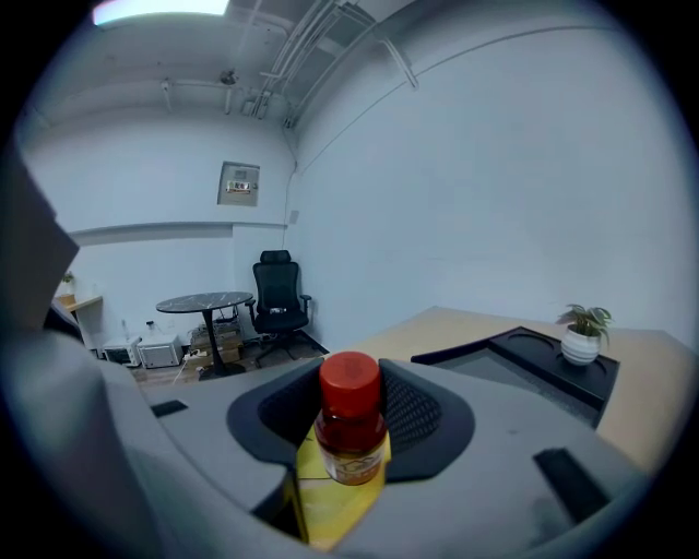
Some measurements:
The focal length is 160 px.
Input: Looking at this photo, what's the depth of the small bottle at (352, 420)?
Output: Around 0.077 m.
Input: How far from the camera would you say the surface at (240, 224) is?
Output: It's 1.713 m away.
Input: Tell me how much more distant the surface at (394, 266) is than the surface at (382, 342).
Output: Approximately 0.502 m.
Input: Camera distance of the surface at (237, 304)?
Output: Somewhere near 1.046 m.
